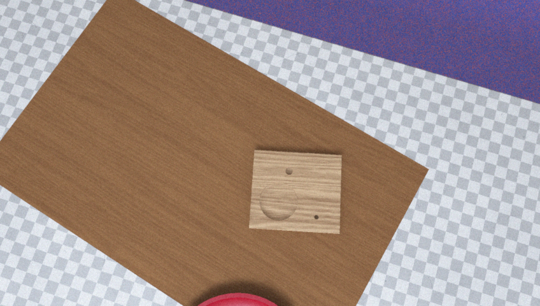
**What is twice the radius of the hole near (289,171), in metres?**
0.009m.

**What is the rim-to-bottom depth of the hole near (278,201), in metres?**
0.003m.

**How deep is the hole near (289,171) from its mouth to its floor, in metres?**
0.005m.

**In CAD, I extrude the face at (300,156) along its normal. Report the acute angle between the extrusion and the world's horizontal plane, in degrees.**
90 degrees.

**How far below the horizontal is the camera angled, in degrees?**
79 degrees.

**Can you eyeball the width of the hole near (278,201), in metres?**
0.047m.

